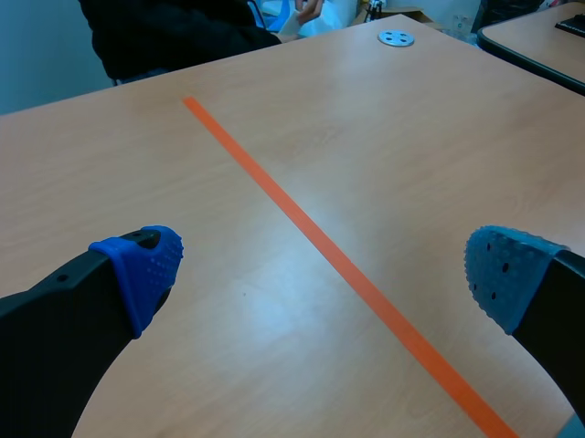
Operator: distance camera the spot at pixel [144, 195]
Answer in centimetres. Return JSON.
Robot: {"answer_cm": 40.9}
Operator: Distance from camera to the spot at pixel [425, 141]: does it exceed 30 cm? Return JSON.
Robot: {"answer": true}
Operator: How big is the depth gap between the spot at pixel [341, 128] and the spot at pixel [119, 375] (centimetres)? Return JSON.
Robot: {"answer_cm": 21.7}
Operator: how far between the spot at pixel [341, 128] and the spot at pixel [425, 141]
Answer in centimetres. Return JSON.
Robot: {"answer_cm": 11.7}
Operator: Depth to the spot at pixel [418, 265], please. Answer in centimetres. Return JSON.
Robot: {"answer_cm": 36.4}
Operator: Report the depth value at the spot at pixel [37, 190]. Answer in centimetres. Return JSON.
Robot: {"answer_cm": 40.8}
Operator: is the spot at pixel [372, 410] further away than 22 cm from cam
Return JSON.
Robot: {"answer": true}
